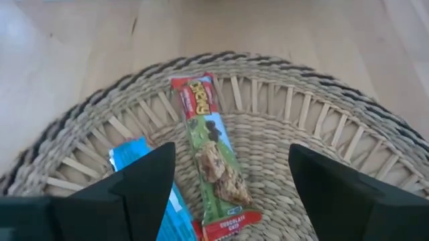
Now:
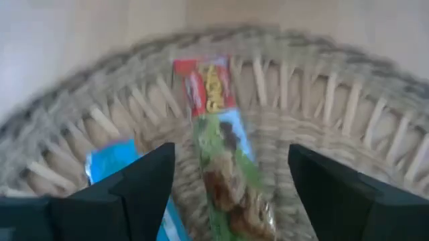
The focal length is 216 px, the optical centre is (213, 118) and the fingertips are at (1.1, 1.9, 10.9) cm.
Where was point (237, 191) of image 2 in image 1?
[219, 169]
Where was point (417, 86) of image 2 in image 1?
[352, 92]
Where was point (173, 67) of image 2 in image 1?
[170, 83]
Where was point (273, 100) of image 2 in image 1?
[246, 105]
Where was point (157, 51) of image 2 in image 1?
[158, 72]
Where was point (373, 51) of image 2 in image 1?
[321, 67]
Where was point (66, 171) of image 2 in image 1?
[91, 164]
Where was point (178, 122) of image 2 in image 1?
[176, 124]
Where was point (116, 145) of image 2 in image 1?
[131, 141]
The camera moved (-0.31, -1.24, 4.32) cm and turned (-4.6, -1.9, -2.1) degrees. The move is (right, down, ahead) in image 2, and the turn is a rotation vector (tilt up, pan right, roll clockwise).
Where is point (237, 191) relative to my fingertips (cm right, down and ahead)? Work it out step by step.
Match in image 1: (219, 169)
Lens distortion: small
With the camera's turn undone = (219, 169) rotated by (4.6, 1.9, 2.1) degrees = (224, 151)
Shift in y = 151 - 191 = -40 px
Pixels from centre = 151 - 118 = 33 px
Depth = (focal length * move down - pixels from centre * move ahead) / shift = (216 * (-1.24) - 33 * 4.32) / (-40) = (-267.84 - 142.56) / (-40) = -410.4 / (-40) = 10.3 cm
Right of the camera = (x - centre x) * depth / focal length = (237 - 213) * 10.3 / 216 = 1.1 cm
Down from the camera = (y - centre y) * depth / focal length = (191 - 118) * 10.3 / 216 = 3.5 cm
Offset = (right, down, depth) - fingertips = (1.1, 3.5, 10.3) - (1.1, 1.9, 10.9) = (0.0, 1.6, -0.6) cm
Would closing now pinch that exact spot? maybe
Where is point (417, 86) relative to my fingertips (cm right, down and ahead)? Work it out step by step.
Match in image 1: (352, 92)
Lens distortion: small
With the camera's turn undone = (352, 92) rotated by (4.6, 1.9, 2.1) degrees = (365, 79)
Shift in x = 365 - 417 = -52 px
Pixels from centre = 365 - 213 = 152 px
Depth = (focal length * move right - pixels from centre * move ahead) / shift = (216 * (-0.31) - 152 * 4.32) / (-52) = (-66.96 - 656.64) / (-52) = -723.6 / (-52) = 13.9 cm
Right of the camera: about 13.3 cm
Down from the camera: about -2.1 cm
Offset = (right, down, depth) - fingertips = (13.3, -2.1, 13.9) - (1.1, 1.9, 10.9) = (12.2, -4.0, 3.0) cm
Would closing now pinch that exact spot? no
